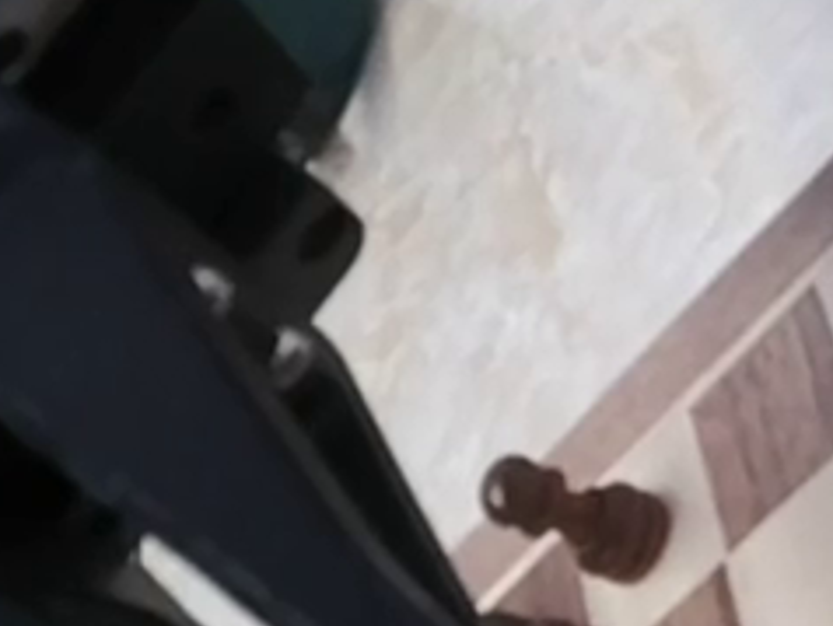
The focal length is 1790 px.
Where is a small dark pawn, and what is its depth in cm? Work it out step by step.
Pixel: (610, 522)
Edge pixels: (483, 497), (662, 544)
Span in the image = √((662 − 483)² + (544 − 497)²) = 185 px
True span ≈ 2.9 cm
Depth = focal length × true span / span in the image = 1790 × 2.9 / 185 = 28.1 cm
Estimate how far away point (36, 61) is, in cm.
16.7
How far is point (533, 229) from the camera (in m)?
0.397
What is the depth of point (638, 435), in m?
0.283
